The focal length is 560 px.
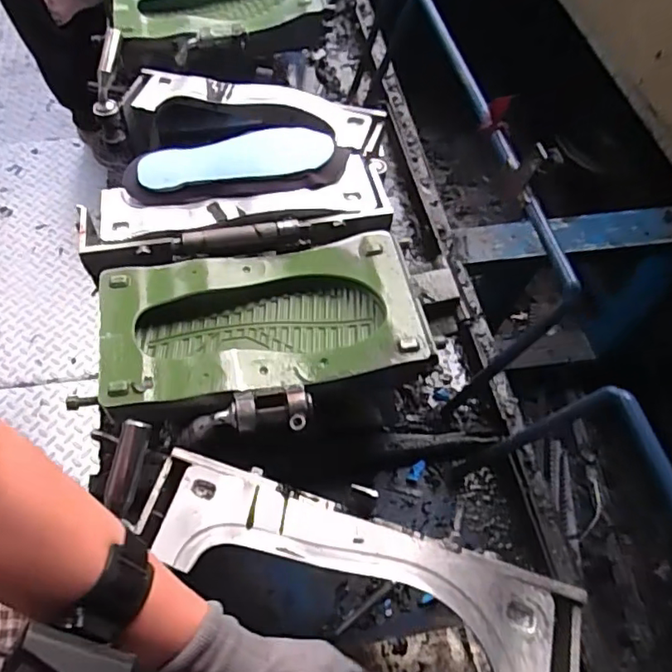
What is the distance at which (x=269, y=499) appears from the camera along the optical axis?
50.1 centimetres

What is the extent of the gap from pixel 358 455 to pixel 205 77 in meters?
0.574

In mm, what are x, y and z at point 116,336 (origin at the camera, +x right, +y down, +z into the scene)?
(-231, 0, 560)

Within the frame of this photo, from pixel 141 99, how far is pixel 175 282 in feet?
1.124

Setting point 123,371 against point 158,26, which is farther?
point 158,26

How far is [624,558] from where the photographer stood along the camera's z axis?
1.325 metres

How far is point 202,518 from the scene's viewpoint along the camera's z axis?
490mm

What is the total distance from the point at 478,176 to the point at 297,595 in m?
1.533

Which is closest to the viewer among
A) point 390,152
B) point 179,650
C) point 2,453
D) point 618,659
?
point 2,453

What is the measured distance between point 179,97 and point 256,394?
490mm

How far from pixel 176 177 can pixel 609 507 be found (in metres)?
1.247

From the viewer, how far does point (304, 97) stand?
773mm

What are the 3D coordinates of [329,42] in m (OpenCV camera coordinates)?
(-0.019, -0.574, 1.100)

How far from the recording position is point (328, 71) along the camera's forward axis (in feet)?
3.456

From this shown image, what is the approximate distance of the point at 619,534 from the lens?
1.364m

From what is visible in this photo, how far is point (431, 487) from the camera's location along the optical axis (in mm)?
684

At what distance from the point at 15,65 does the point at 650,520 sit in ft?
8.254

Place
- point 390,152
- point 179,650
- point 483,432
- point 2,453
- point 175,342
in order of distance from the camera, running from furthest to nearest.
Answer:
1. point 390,152
2. point 483,432
3. point 175,342
4. point 179,650
5. point 2,453

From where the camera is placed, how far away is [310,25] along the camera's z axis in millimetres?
911

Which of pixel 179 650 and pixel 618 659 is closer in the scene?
pixel 179 650

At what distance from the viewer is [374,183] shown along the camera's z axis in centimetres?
73.0

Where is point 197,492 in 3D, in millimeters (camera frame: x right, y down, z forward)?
(-129, 144, 503)
